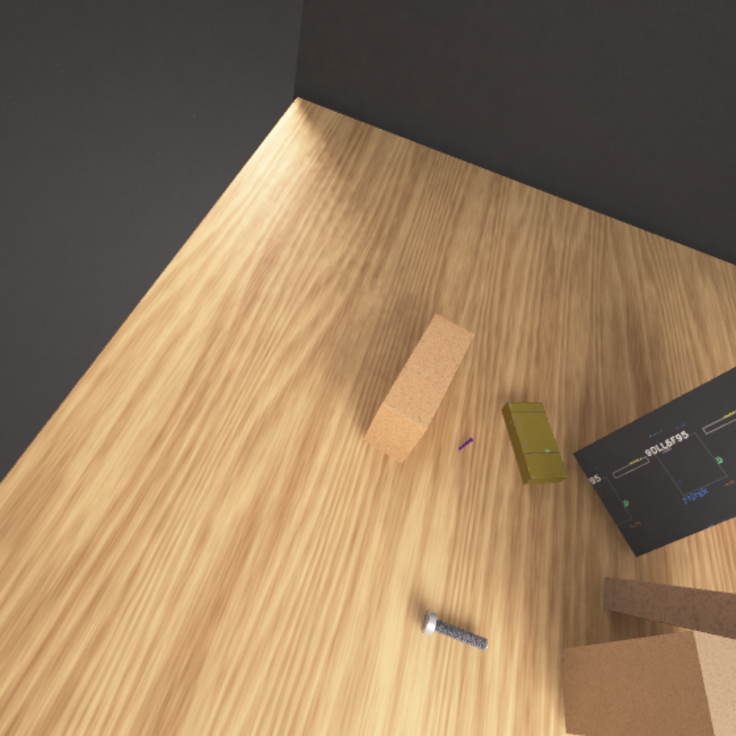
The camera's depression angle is 54°.
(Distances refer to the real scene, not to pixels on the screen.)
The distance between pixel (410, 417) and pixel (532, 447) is 16.6 centimetres.
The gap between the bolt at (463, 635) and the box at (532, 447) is 15.9 centimetres.
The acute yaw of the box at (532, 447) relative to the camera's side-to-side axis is 83°.
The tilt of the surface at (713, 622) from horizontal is 90°.
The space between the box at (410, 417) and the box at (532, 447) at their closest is 7.1 centimetres.
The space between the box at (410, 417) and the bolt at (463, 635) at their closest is 13.5 centimetres.
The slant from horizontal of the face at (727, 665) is 0°.
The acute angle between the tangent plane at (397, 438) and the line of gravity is 0°.
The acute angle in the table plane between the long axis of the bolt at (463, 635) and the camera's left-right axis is 18°.
